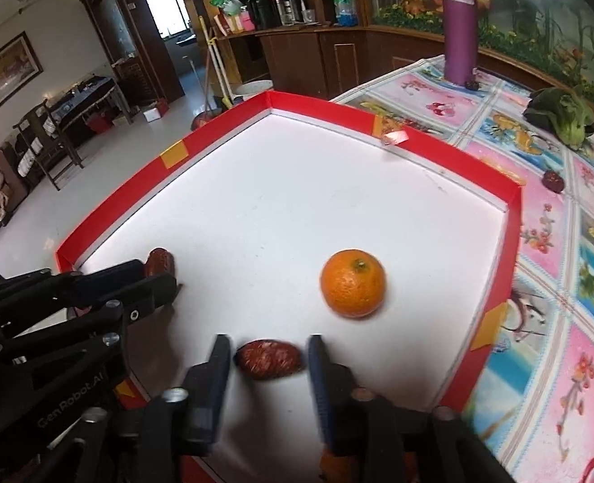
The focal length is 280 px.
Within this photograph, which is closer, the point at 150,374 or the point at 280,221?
the point at 150,374

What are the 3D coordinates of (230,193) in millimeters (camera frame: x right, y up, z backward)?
(-50, 37, -204)

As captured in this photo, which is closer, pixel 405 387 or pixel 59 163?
pixel 405 387

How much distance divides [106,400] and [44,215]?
118.18 inches

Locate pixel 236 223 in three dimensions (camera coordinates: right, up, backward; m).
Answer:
(-0.040, 0.013, -0.182)

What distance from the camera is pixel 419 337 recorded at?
12.4cm

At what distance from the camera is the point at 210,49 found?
1534 millimetres

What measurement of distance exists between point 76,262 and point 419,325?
0.249m

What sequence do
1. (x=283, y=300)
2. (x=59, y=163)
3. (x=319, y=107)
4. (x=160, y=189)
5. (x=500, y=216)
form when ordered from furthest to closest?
1. (x=59, y=163)
2. (x=319, y=107)
3. (x=160, y=189)
4. (x=500, y=216)
5. (x=283, y=300)

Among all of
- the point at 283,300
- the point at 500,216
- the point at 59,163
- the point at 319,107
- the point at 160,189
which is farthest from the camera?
the point at 59,163

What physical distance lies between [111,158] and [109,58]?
2.569m

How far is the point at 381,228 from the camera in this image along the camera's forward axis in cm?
16.9

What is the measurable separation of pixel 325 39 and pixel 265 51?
16.71 inches

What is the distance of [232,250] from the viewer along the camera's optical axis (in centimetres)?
16.8

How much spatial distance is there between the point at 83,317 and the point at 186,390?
0.192 feet

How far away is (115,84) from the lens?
2.460 metres

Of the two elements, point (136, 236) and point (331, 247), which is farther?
point (136, 236)

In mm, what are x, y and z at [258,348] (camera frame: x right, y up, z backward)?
(-16, -46, -113)

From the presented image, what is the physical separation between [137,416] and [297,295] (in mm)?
100

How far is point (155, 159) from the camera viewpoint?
206 mm

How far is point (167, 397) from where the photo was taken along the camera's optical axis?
0.215 ft

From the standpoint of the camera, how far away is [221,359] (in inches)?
3.67

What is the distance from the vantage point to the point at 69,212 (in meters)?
1.741
